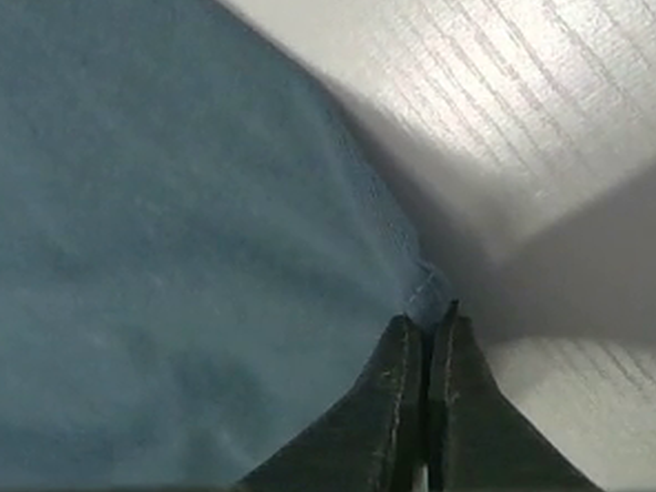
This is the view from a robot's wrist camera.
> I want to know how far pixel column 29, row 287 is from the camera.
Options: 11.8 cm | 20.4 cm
20.4 cm
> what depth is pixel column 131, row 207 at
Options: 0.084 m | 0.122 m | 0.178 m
0.178 m
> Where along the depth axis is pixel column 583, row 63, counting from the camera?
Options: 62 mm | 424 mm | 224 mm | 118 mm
118 mm
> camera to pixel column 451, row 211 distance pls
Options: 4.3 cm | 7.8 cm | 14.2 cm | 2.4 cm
14.2 cm
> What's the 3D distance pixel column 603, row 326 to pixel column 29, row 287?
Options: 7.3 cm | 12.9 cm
12.9 cm
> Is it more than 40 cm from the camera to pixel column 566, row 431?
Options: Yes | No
No
